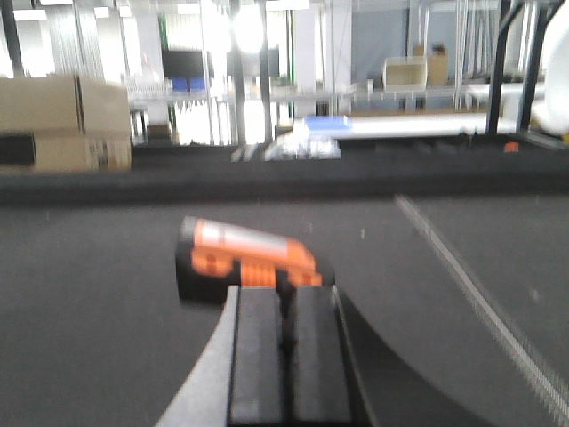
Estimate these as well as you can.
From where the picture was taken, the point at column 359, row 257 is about 663 millimeters away.
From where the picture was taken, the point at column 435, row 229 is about 760 millimeters away.
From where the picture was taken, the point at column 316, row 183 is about 947 millimeters away.
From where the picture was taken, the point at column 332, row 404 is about 81 millimeters away.
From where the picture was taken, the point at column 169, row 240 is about 763 millimeters away.
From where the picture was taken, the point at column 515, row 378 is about 404 millimeters away.
